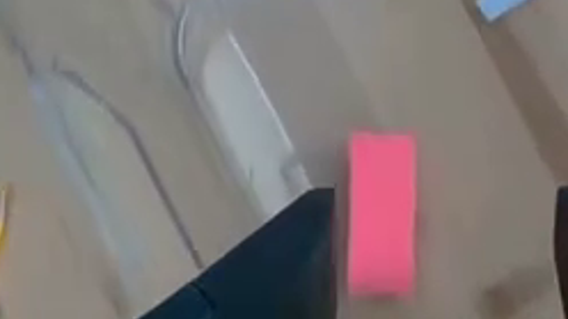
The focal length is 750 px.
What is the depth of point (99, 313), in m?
0.242
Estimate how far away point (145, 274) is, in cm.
24.5
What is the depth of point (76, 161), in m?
0.249
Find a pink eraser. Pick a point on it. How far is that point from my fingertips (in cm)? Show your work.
Where the fingertips would meet: at (456, 221), depth ≈ 10.9 cm
Pink eraser: at (381, 246), depth ≈ 24.0 cm
Ahead = object depth − fingertip depth = 24.0 − 10.9 = 13.1 cm
Right of the fingertips ≈ -1.1 cm
Down from the fingertips ≈ 3.1 cm
Total distance = √(ahead² + right² + down²) = √(13.1² + (-1.1)² + 3.1²) = 13.5 cm
